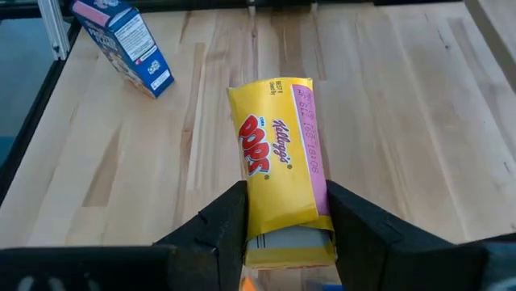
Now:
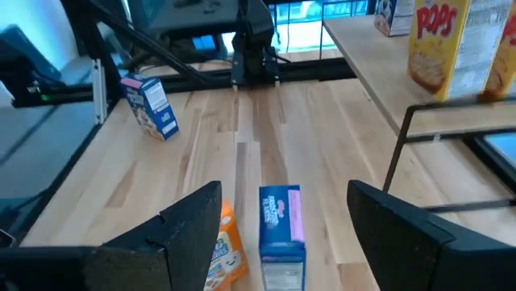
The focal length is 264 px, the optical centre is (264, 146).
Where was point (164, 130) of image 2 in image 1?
[154, 85]
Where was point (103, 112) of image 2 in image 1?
[63, 42]
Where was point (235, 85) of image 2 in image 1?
[251, 5]
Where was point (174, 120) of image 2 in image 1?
[167, 68]
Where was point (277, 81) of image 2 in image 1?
[314, 2]
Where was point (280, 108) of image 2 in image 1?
[319, 51]
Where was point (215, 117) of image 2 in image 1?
[225, 61]
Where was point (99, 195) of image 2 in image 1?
[75, 183]
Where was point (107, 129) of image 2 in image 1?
[74, 67]
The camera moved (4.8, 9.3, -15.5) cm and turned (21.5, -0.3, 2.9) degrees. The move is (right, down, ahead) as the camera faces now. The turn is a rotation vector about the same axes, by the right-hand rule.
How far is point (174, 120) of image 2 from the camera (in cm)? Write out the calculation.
In image 1: (167, 68)
Lens distortion: small
With the camera's turn undone = (167, 68) rotated by (-21.5, 0.3, -2.9) degrees = (171, 174)
Shift in y = 174 - 120 = 54 px
Pixels from centre = 174 - 146 = 28 px
Depth = (focal length * move down - pixels from centre * move ahead) / shift = (264 * 9.3 - 28 * (-15.5)) / 54 = (2455.2 - (-434)) / 54 = 2889.2 / 54 = 53.5 cm
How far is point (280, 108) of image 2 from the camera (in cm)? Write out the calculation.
In image 1: (319, 51)
Lens distortion: small
With the camera's turn undone = (319, 51) rotated by (-21.5, 0.3, -2.9) degrees = (315, 151)
Shift in y = 151 - 108 = 43 px
Pixels from centre = 151 - 146 = 5 px
Depth = (focal length * move down - pixels from centre * move ahead) / shift = (264 * 9.3 - 5 * (-15.5)) / 43 = (2455.2 - (-77.5)) / 43 = 2532.7 / 43 = 58.9 cm
